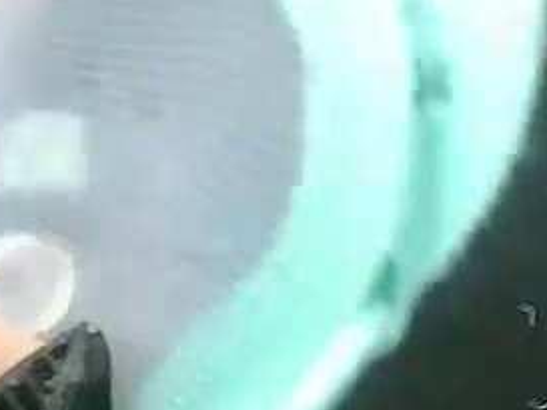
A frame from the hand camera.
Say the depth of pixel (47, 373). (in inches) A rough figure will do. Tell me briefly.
5in from the camera.
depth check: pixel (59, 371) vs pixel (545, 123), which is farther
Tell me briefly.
Pixel (545, 123) is the farther one.
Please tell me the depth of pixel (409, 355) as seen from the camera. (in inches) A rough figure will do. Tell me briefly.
12in or so.
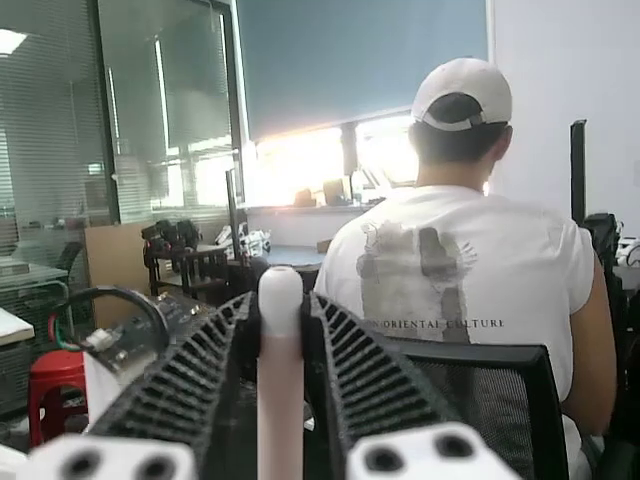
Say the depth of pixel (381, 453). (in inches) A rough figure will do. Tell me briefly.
3in from the camera.
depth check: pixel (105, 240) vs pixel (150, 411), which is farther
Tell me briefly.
Pixel (105, 240) is the farther one.
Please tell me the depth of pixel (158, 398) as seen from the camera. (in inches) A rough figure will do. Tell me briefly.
4in or so.
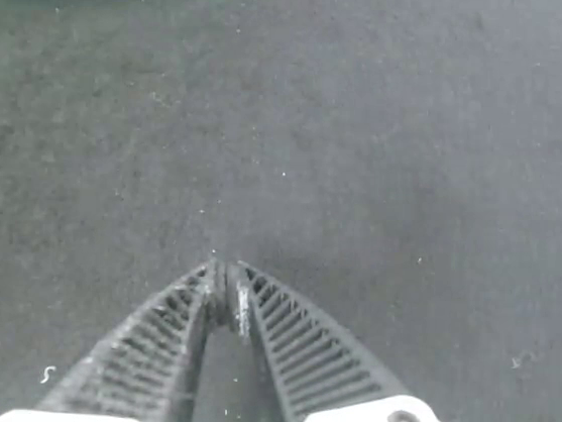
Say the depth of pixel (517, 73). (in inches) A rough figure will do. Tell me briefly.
9in from the camera.
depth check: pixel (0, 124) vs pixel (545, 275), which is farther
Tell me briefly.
Pixel (545, 275) is the farther one.
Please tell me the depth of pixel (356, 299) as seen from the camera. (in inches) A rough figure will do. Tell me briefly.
7in or so.
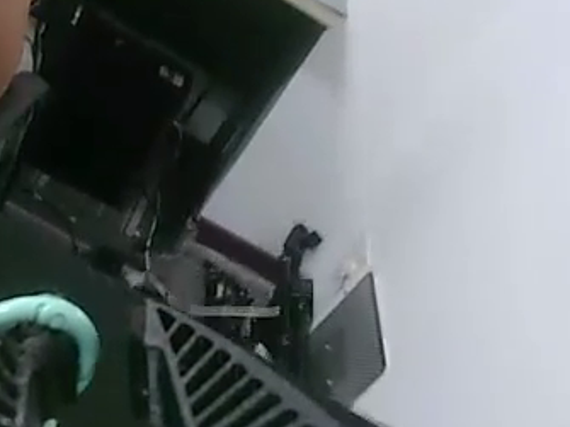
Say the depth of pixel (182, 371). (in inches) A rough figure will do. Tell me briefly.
5in from the camera.
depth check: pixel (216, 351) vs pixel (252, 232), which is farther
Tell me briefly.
Pixel (252, 232) is the farther one.
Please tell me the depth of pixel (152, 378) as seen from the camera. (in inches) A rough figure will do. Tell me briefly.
5in or so.
